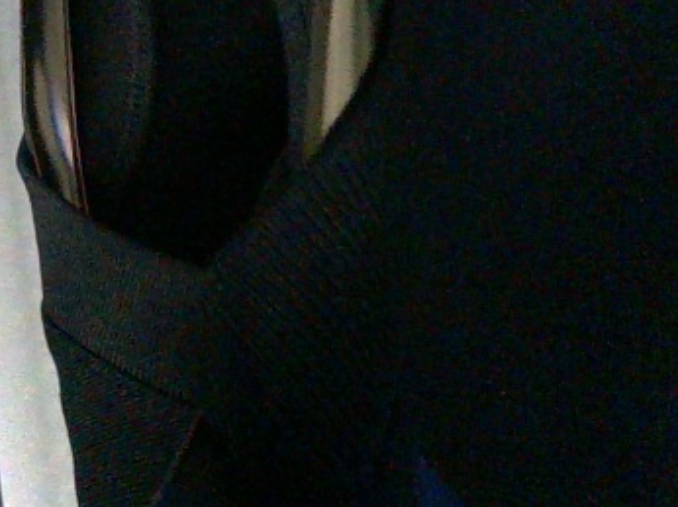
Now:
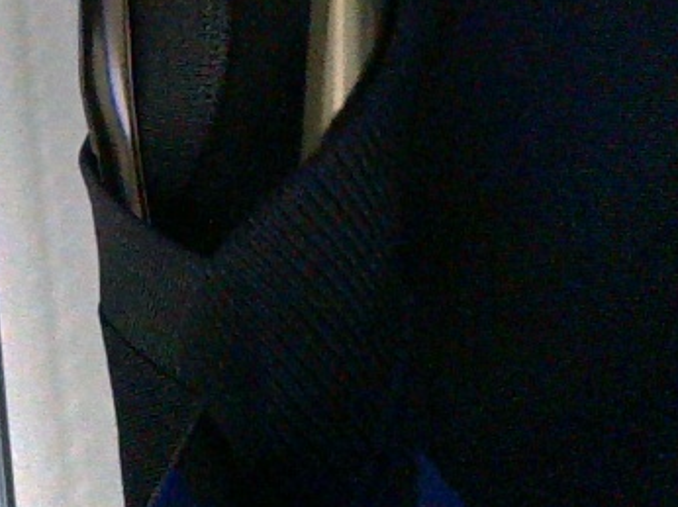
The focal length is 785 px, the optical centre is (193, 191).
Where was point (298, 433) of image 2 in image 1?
on the gripper
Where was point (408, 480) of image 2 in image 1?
on the gripper
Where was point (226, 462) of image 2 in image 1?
on the gripper
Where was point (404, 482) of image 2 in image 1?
on the gripper
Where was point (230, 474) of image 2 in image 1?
on the gripper
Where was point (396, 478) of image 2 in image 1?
on the gripper
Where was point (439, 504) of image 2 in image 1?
on the gripper
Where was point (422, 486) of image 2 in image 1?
on the gripper
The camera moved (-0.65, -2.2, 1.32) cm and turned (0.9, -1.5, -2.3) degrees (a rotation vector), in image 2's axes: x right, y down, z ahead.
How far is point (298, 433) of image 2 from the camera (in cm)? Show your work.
In image 1: it moves with the camera, so can't triangulate
Depth ≈ 7.0 cm
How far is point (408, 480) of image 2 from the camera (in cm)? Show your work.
In image 1: it moves with the camera, so can't triangulate
Depth ≈ 6.8 cm
